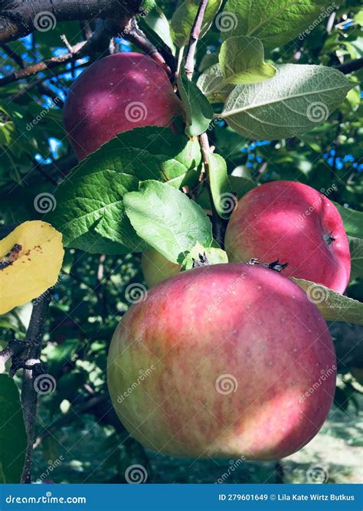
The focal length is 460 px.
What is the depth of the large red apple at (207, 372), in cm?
15.5
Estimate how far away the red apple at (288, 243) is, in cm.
20.2
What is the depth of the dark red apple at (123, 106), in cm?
21.5
